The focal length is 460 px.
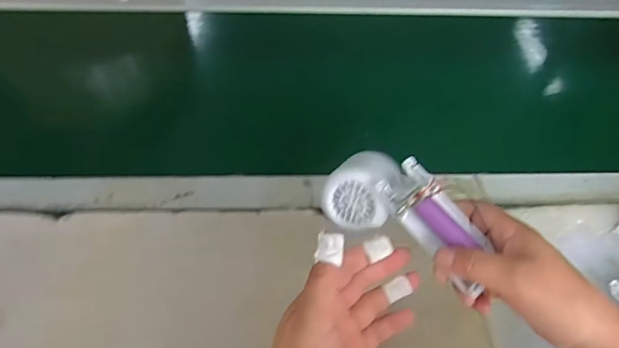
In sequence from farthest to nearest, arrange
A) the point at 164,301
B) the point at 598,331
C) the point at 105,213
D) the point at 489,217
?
the point at 105,213 > the point at 164,301 > the point at 489,217 > the point at 598,331

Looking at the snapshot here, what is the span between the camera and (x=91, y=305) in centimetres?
44.5

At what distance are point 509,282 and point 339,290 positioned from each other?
116mm

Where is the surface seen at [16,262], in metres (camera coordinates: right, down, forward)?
(-0.271, 0.081, 0.466)

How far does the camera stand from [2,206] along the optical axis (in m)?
0.507

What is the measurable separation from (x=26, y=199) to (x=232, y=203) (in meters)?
0.206

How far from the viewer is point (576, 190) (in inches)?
19.36

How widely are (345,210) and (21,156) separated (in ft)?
2.503

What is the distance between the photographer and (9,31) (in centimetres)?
80.8

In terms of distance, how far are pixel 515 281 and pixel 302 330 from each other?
13.6 centimetres

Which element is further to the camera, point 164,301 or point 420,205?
point 164,301

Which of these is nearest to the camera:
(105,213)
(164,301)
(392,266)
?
(392,266)

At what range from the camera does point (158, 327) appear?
43.1 centimetres

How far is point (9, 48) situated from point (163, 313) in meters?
0.631

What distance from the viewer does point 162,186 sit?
50.6 cm

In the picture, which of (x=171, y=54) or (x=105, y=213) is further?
(x=171, y=54)

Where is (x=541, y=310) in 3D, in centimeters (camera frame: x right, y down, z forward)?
(14.5, 8.5, 27.9)

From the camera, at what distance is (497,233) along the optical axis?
0.315 meters

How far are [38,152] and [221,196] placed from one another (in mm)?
585

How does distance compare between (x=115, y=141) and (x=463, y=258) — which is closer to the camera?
(x=463, y=258)

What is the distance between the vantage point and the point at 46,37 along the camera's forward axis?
84.4 centimetres

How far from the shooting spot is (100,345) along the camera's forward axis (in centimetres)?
42.6

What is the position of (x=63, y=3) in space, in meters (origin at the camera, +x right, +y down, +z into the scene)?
(-0.340, -0.239, 0.671)
